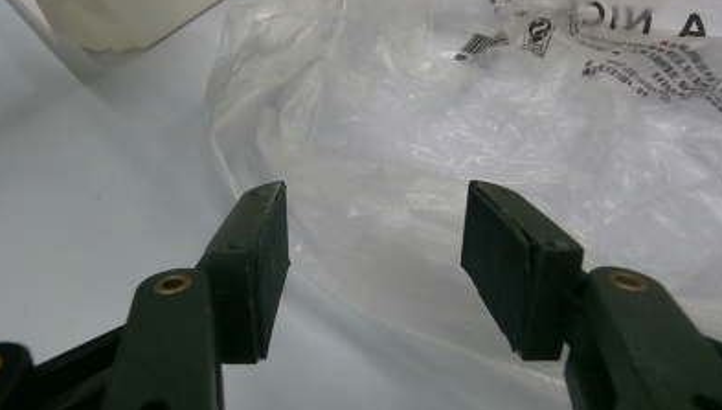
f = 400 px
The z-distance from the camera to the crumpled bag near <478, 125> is 8.3 in.
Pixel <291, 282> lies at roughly 7.1 in from the camera.
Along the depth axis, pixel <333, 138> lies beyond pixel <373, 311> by 2.2 in.
